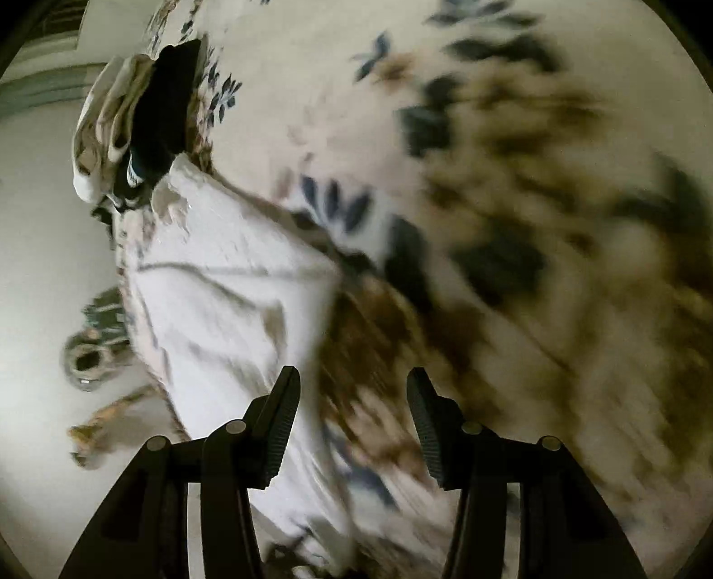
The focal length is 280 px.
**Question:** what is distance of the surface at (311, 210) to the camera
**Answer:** 16.4 cm.

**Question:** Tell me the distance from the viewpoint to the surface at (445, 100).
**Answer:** 10.6 cm.

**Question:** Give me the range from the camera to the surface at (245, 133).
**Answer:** 18.0 cm.

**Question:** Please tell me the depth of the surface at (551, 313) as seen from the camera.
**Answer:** 10.3 cm.

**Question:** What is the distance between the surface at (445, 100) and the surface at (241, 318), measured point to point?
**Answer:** 21.8 cm.

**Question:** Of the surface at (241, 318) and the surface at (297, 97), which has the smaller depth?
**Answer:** The surface at (297, 97).

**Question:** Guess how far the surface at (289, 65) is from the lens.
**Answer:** 14.3 cm.

